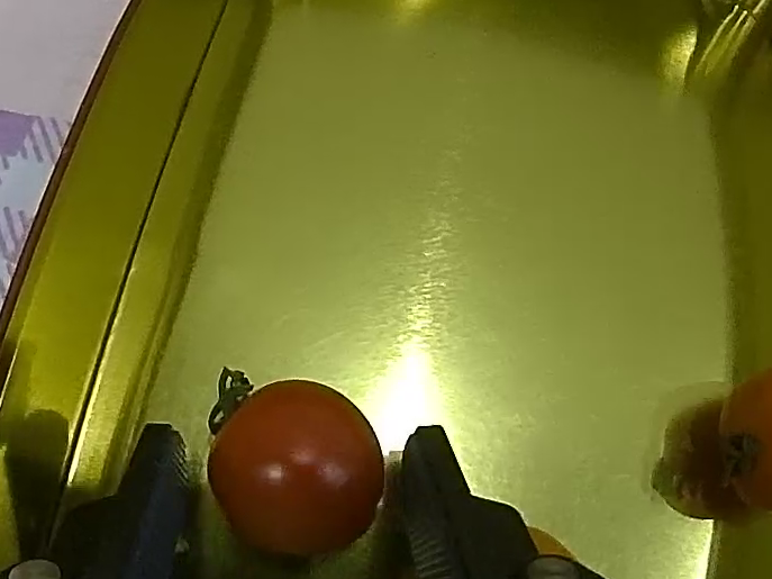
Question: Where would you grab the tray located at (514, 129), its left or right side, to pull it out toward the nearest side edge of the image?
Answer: right

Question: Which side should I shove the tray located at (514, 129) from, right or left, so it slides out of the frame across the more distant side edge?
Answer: right

